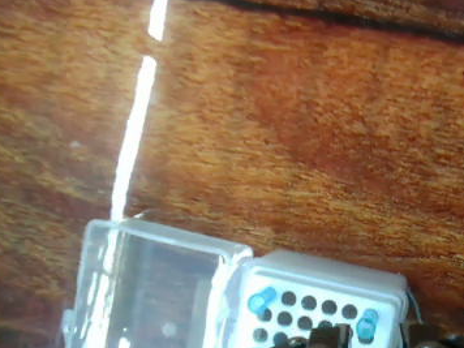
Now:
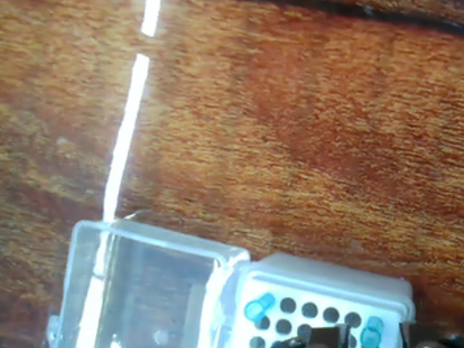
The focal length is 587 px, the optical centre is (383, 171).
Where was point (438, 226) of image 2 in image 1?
[431, 223]
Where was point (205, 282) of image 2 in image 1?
[210, 277]
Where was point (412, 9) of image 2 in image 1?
[406, 19]
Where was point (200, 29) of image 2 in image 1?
[205, 38]
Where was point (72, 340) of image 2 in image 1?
[84, 334]
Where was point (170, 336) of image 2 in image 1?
[178, 329]
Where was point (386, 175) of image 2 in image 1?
[382, 175]
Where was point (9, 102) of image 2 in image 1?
[25, 108]
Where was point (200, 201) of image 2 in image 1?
[205, 200]
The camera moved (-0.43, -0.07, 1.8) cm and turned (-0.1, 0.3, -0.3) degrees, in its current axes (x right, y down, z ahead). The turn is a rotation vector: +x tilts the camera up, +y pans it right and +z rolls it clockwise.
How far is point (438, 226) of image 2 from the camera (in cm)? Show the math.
In image 1: (431, 223)
Lens distortion: small
With the camera's turn undone = (431, 223) rotated by (0.1, -0.3, 0.3) degrees = (428, 222)
Parallax in x = 428 - 438 = -10 px
Pixels from centre = 428 - 383 = 45 px
Depth = (focal length * move right - pixels from centre * move ahead) / parallax = (587 * (-0.43) - 45 * 1.8) / (-10) = (-252.41 - 81) / (-10) = -333.41 / (-10) = 33.3 cm
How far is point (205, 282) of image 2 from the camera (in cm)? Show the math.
In image 1: (210, 277)
Lens distortion: small
With the camera's turn undone = (210, 277) rotated by (0.1, -0.3, 0.3) degrees = (206, 275)
Parallax in y = 275 - 282 = -7 px, too small to triangulate
Depth by eye ~ 34.0 cm
